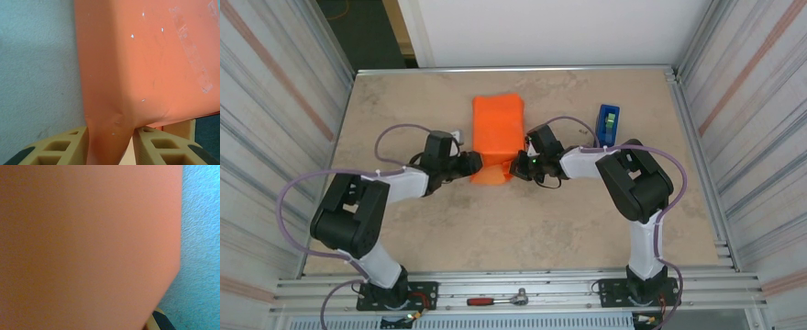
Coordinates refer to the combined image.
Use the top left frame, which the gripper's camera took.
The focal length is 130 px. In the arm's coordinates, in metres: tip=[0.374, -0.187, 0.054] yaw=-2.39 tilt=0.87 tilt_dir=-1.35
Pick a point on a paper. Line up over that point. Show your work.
Paper: pixel (137, 62)
Where the gripper would land: (109, 130)
Error right in the picture ≈ -0.002 m
Error up in the picture ≈ 0.039 m
Picture right, in the arm's axes = (cos(yaw), sin(yaw)) = (cos(-2.39), sin(-2.39)) = (-0.731, -0.683)
Picture up, in the arm's axes = (-sin(yaw), cos(yaw)) = (0.683, -0.731)
Move = error right * picture right + error up * picture up = -0.002 * (-0.731, -0.683) + 0.039 * (0.683, -0.731) = (0.028, -0.027) m
Goal = tip + move = (0.374, -0.187) + (0.028, -0.027) = (0.402, -0.214) m
Distance to move = sqrt(0.028^2 + (-0.027)^2) = 0.039 m
Already lined up (within 0.02 m)? 0.039 >= 0.02, so no
